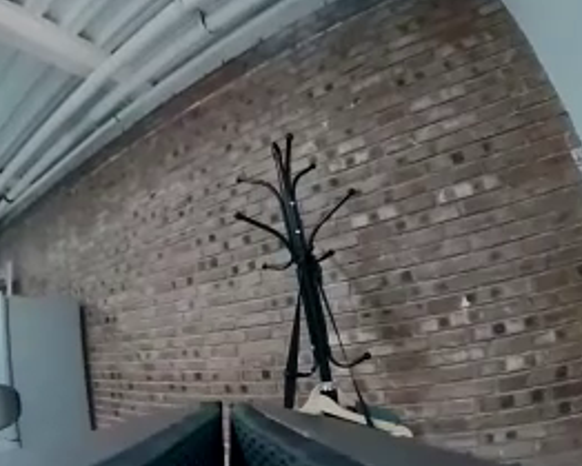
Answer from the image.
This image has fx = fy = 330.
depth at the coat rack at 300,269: 3.3 feet.
